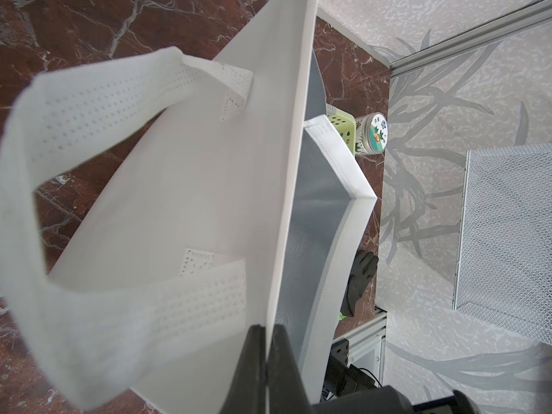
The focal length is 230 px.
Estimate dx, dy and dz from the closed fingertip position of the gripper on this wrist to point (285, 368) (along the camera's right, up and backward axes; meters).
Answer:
(0.006, 0.005, 0.026)

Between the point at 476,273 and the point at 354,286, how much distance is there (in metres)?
0.286

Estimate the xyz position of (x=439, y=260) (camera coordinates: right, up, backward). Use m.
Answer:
(0.456, -0.141, -0.667)

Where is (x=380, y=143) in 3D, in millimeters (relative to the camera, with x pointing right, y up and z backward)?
(233, 134, -531)

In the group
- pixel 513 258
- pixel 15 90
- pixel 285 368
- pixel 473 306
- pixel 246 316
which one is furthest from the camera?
pixel 473 306

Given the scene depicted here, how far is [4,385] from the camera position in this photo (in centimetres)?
24.4

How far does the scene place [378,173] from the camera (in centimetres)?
70.2

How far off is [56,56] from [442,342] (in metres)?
0.962

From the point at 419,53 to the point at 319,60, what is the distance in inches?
14.68

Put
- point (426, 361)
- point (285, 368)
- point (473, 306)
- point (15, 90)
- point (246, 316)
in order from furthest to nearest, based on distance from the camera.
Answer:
point (426, 361), point (473, 306), point (15, 90), point (246, 316), point (285, 368)

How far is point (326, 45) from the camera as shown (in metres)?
0.527

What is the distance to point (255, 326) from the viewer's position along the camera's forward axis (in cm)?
9.2

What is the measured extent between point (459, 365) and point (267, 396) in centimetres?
80.9

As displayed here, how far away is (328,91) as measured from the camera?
0.540 m

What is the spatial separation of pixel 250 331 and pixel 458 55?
0.850 m

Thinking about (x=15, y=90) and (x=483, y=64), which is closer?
(x=15, y=90)

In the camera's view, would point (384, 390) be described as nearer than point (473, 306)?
Yes

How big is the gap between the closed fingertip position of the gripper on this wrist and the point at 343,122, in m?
0.458

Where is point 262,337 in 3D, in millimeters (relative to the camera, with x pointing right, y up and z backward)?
(-5, -45, -85)

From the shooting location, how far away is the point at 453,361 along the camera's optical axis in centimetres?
63.8

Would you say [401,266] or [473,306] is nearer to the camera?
[473,306]

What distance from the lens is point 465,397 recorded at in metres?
0.127

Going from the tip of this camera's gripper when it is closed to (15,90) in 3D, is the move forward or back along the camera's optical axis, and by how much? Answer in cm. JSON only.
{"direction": "forward", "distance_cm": 13.9}

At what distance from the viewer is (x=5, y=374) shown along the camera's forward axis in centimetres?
24.4

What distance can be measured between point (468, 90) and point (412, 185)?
25.9cm

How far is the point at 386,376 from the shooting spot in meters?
0.779

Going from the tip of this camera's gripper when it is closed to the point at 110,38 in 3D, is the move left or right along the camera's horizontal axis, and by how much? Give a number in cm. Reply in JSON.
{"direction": "left", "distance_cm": 20.5}
